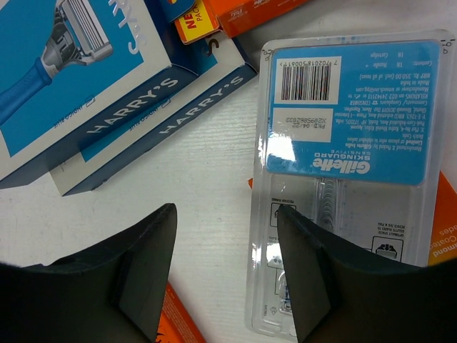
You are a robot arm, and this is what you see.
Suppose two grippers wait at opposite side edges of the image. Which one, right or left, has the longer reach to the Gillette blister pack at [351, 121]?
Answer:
left
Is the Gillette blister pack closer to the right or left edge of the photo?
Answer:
right
